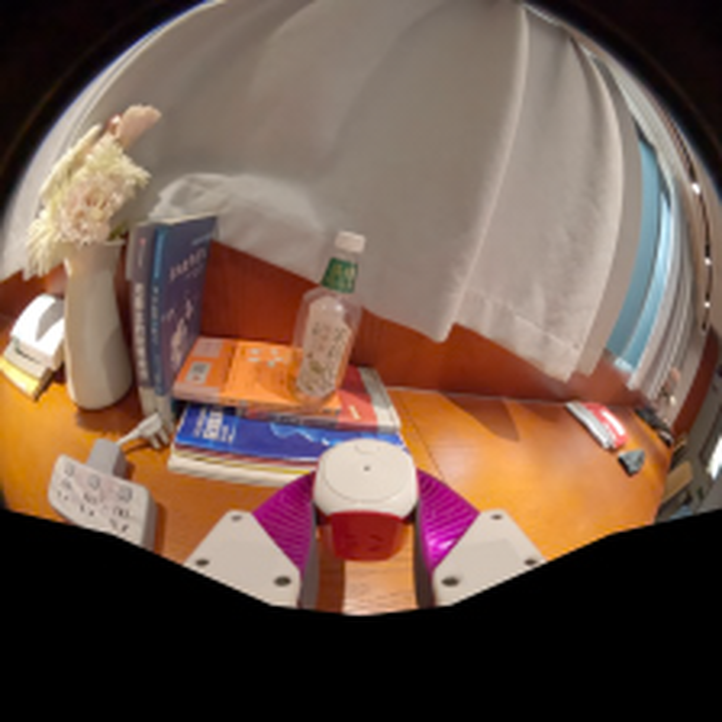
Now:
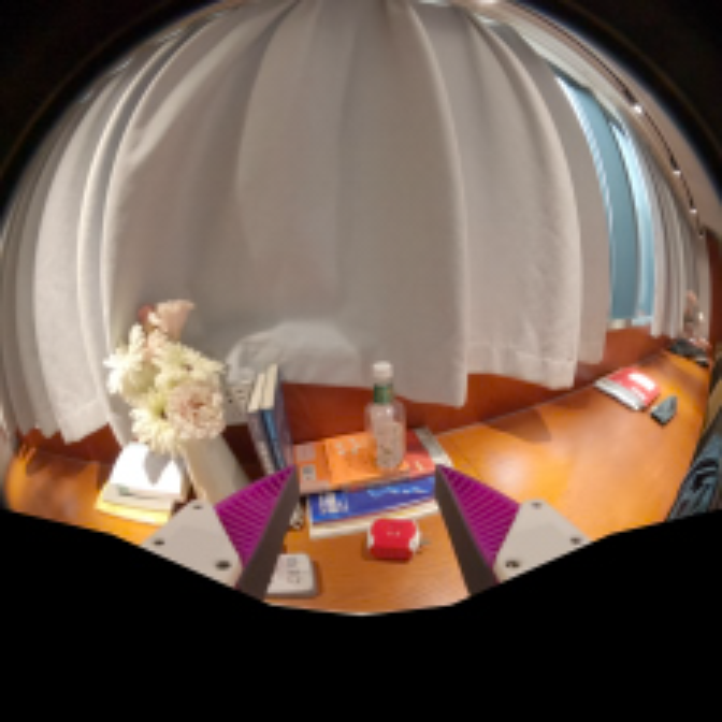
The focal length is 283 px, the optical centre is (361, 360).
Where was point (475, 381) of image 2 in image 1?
[455, 334]
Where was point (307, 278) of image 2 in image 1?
[298, 129]
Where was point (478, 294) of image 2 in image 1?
[492, 230]
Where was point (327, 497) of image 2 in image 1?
[211, 415]
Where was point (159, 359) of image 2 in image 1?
[92, 155]
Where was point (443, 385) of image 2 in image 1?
[427, 299]
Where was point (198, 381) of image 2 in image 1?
[108, 174]
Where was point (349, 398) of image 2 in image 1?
[289, 297]
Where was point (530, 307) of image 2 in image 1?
[547, 269]
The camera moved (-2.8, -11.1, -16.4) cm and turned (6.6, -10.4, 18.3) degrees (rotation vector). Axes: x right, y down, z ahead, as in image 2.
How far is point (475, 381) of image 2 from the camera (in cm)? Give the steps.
Match in image 1: (455, 334)
Lens distortion: small
With the camera's turn undone = (455, 334) rotated by (-6.6, 10.4, -18.3) degrees = (505, 327)
Disparity in y = 327 - 381 = -54 px
Pixels from centre = 327 - 360 = -33 px
Depth = (focal length * move down - pixels from centre * move ahead) / disparity = (283 * (-11.1) - (-33) * (-16.4)) / (-54) = (-3141.3 - 541.2) / (-54) = -3682.5 / (-54) = 68.2 cm
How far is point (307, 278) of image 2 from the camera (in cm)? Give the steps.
Match in image 1: (298, 129)
Lens distortion: too large to triangulate
Depth: about 52.4 cm
